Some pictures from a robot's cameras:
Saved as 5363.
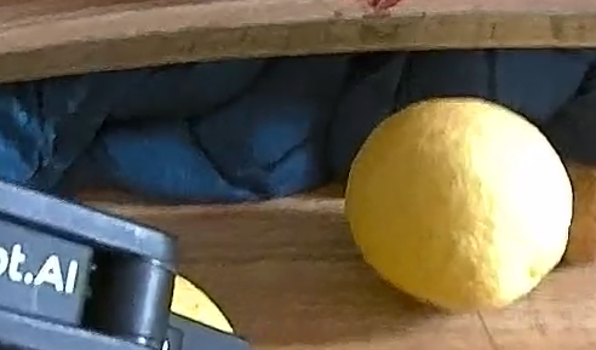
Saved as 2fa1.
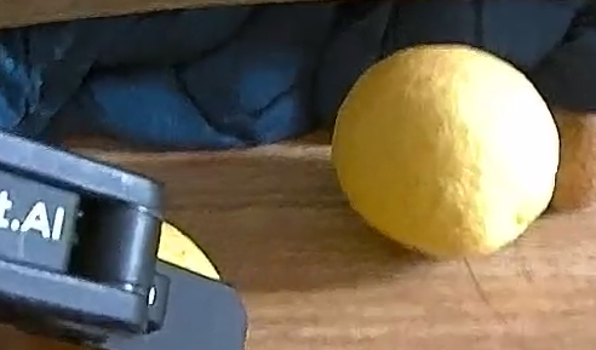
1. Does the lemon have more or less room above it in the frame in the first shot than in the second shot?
more
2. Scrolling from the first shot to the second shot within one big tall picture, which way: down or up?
down
